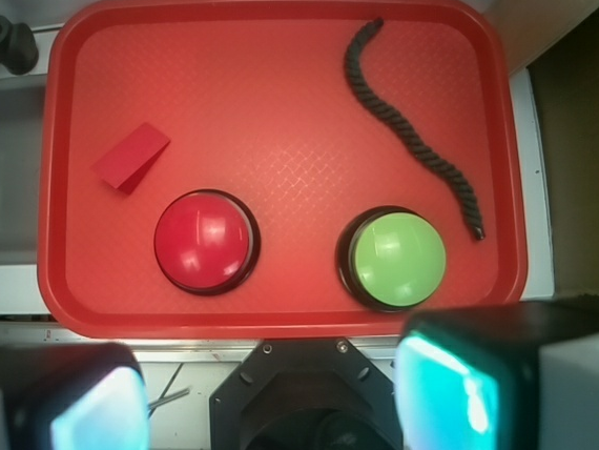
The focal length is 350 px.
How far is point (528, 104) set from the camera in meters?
0.342

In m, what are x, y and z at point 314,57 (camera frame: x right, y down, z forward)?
(0.015, -0.156, 0.325)

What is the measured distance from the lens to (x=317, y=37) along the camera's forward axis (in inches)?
12.91

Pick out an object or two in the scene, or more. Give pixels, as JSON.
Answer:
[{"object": "tray", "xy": [70, 299]}]

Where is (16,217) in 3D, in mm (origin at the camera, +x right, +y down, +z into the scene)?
(-267, -9, 297)

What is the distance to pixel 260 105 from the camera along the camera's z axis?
12.37 inches

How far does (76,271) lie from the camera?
0.926 ft

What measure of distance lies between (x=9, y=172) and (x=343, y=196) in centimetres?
31.7

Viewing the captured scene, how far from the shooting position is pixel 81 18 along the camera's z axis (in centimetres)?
30.2

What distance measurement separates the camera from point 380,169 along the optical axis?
1.036 ft

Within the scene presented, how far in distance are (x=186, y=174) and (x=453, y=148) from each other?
24.1 centimetres

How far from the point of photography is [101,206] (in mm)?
291

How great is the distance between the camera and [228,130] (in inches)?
12.14

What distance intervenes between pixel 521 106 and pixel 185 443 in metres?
0.444

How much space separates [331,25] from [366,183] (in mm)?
156
